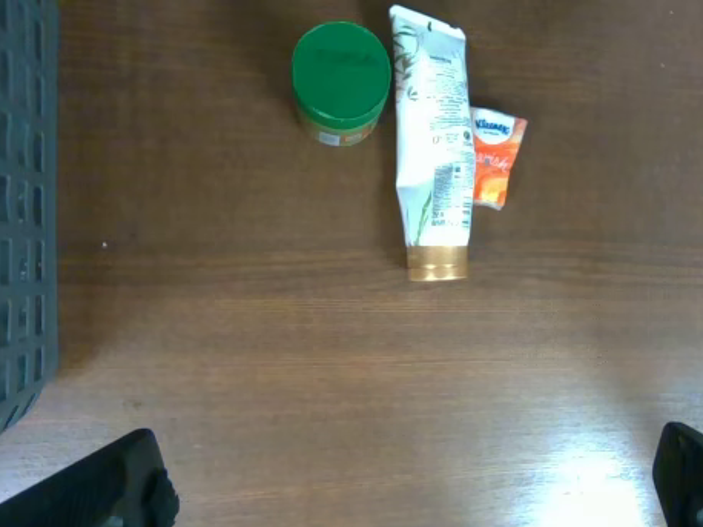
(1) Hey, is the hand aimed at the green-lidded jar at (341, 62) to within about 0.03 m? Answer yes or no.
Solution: no
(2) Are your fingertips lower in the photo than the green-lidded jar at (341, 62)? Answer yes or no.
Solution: yes
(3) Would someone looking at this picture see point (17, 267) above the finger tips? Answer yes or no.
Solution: yes
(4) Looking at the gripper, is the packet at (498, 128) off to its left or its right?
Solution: right
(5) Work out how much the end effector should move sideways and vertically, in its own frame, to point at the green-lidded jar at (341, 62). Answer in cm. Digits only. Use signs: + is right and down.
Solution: -4.7, -5.6
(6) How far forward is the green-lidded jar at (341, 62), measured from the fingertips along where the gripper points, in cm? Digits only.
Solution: 28.6
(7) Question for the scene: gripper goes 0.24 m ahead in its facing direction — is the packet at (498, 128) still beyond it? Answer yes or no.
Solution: yes
